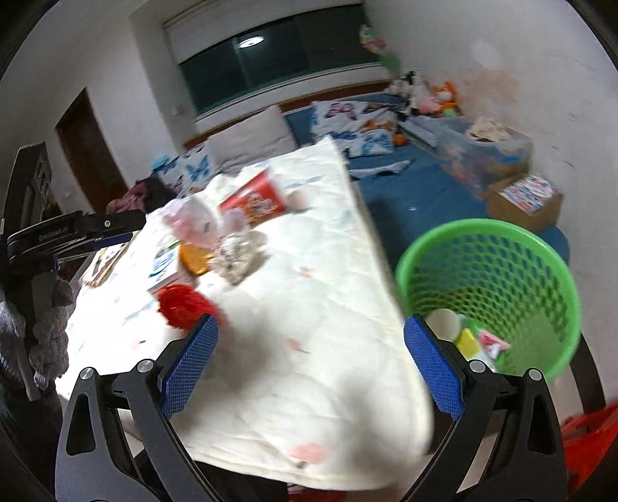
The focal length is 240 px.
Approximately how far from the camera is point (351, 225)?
331 millimetres

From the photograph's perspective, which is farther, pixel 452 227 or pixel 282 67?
pixel 282 67

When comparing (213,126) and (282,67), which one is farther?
(213,126)

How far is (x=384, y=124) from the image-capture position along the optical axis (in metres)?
1.393

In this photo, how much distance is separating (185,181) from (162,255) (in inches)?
63.22

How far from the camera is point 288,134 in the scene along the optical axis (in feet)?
5.066

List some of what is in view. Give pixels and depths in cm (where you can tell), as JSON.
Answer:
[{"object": "green mesh bin", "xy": [490, 294]}, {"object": "red ball", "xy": [185, 305], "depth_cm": 24.5}]

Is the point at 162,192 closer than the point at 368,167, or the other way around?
the point at 368,167

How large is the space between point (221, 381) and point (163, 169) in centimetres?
204.7

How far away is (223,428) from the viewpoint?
6.20 inches

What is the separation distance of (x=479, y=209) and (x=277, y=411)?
2.945 feet

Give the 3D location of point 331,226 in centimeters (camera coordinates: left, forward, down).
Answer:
(-3.0, 34.5, -3.3)

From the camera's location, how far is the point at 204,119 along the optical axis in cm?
214.0

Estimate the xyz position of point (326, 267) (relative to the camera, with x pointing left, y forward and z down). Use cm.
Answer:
(-1.8, 28.6, 2.1)

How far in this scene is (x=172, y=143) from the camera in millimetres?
1730

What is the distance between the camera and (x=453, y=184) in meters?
0.870

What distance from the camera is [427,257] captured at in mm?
322

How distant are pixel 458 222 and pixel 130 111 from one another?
2.554 m
